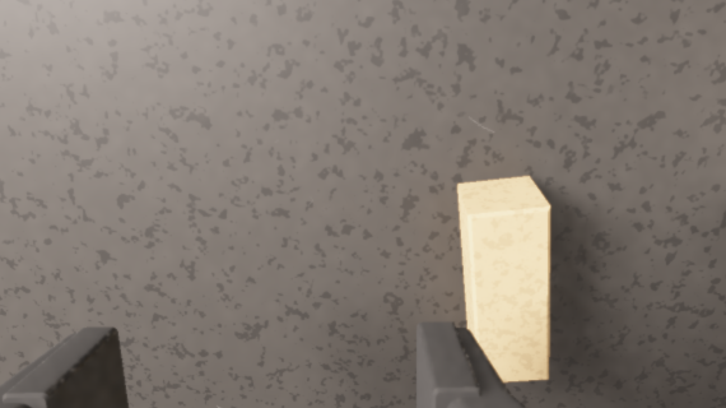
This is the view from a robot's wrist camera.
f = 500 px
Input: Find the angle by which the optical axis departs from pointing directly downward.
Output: About 23°
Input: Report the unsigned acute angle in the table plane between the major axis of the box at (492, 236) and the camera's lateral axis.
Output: About 82°
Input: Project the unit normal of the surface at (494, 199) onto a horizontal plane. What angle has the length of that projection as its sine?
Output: About 90°
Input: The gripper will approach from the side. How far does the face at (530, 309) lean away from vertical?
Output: About 90°
